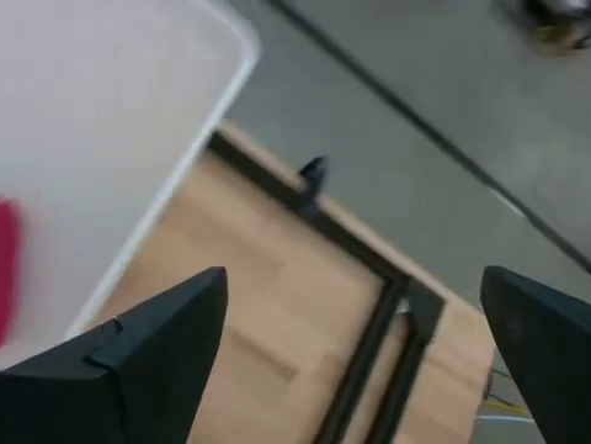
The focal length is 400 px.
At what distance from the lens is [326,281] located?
1.506ft

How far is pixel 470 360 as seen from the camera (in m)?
0.500

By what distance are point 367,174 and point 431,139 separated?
44.3cm

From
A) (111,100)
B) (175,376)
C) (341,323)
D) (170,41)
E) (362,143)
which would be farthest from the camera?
(362,143)

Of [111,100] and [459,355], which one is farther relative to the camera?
[459,355]

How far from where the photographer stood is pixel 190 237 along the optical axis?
417 mm

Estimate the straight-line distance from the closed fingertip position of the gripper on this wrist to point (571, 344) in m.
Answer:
0.050

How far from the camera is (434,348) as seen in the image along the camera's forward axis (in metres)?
0.483

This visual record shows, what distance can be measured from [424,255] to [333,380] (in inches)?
53.66

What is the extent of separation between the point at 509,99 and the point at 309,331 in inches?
90.12

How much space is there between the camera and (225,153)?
0.450 m

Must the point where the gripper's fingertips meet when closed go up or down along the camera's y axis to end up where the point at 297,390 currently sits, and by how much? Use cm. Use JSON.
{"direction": "down", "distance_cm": 15.5}

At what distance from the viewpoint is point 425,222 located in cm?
174.5

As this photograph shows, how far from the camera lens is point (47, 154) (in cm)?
37.2

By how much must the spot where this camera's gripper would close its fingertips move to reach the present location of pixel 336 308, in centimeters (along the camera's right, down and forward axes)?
(2.8, 8.0, 34.7)

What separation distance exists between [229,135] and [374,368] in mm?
309

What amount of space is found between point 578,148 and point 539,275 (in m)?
0.972

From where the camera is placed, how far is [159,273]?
396 mm

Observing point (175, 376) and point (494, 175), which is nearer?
point (175, 376)

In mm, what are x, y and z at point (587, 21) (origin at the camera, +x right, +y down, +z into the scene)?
(1915, -1312, 2453)

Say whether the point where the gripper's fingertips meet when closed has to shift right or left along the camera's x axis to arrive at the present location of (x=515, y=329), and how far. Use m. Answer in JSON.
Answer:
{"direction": "right", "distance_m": 0.031}

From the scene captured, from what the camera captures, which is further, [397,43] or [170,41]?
[397,43]

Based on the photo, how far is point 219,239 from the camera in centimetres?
42.7

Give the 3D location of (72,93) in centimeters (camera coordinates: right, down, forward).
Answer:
(-19.5, -11.3, 36.6)

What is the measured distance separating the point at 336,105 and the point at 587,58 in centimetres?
217.1

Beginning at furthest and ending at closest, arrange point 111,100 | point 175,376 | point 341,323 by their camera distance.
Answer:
point 341,323, point 111,100, point 175,376

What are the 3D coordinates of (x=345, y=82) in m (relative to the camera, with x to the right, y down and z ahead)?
(0.227, -0.629, 1.792)
